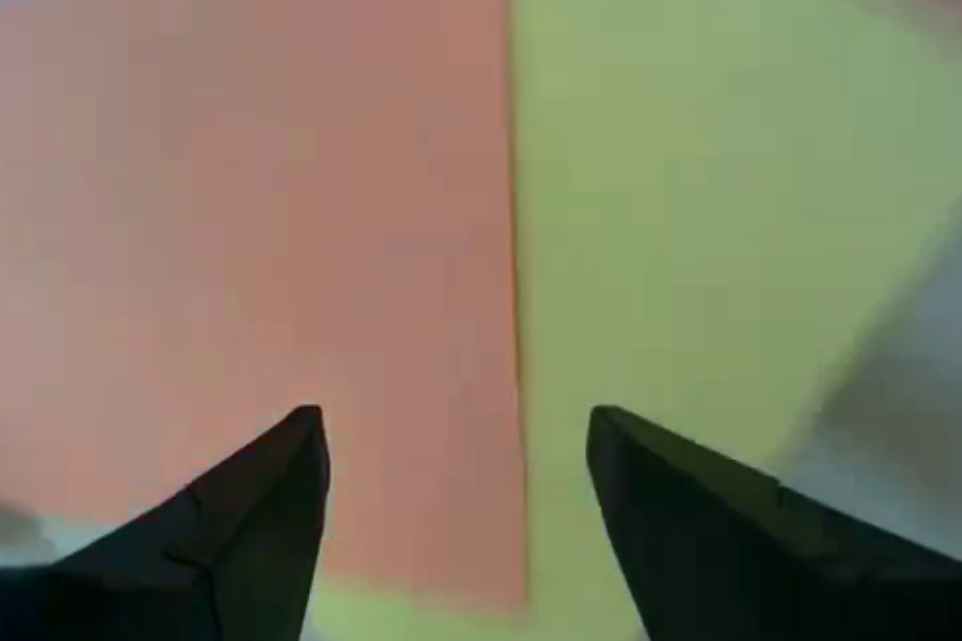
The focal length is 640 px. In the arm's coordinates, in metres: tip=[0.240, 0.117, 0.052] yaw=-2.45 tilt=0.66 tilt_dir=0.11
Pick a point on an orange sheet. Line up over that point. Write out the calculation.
Orange sheet: at (221, 137)
Where the gripper would land: (578, 399)
Gap right in the image: about -0.126 m
Gap up in the image: about 0.082 m
Image right, in the arm's axes = (cos(yaw), sin(yaw)) = (cos(-2.45), sin(-2.45)) = (-0.770, -0.638)
Image up, in the arm's axes = (-sin(yaw), cos(yaw)) = (0.638, -0.770)
Move = gap right * image right + gap up * image up = -0.126 * (-0.770, -0.638) + 0.082 * (0.638, -0.770) = (0.149, 0.017) m
New position = tip + move = (0.240, 0.117) + (0.149, 0.017) = (0.389, 0.134) m
Distance to move = sqrt(0.149^2 + 0.017^2) = 0.150 m
Lined up already (within 0.02 m)? 0.150 >= 0.02, so no
